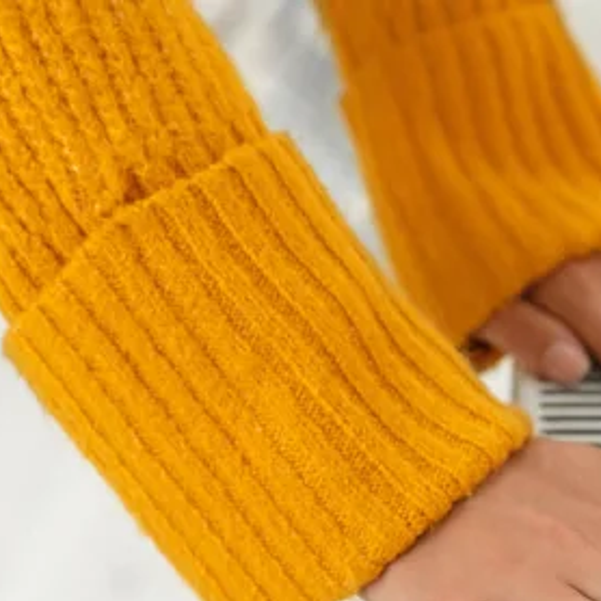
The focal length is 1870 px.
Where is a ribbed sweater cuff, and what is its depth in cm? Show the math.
Position in the image: (258, 392)
Opposite edges: (111, 223), (401, 552)
Size in pixels = √((401 - 111)² + (552 - 223)²) = 439 px
Physical size ≈ 13.0 cm
Depth = focal length · physical size / size in pixels = 1870 · 13.0 / 439 = 55.4 cm
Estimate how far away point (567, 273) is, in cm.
70.3
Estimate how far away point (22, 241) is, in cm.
54.2
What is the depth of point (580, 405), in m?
0.685
